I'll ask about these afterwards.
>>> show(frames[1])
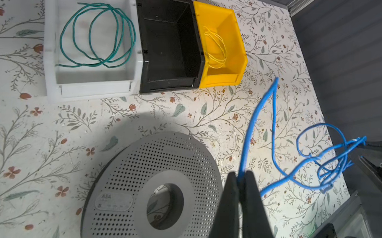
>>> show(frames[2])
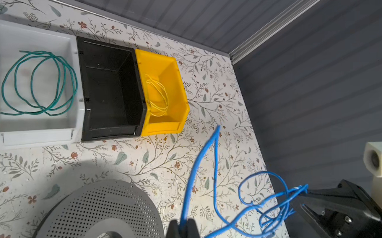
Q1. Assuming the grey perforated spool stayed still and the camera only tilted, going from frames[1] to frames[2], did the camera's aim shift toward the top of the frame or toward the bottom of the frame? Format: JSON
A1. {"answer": "toward the top of the frame"}

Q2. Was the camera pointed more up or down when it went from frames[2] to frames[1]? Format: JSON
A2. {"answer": "down"}

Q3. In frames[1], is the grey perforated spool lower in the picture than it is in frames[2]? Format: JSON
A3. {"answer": "no"}

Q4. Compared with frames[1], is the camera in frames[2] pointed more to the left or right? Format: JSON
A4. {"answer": "right"}

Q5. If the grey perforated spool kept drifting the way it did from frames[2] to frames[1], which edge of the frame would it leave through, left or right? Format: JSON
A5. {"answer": "right"}

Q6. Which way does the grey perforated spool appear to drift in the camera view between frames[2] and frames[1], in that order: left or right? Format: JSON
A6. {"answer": "right"}

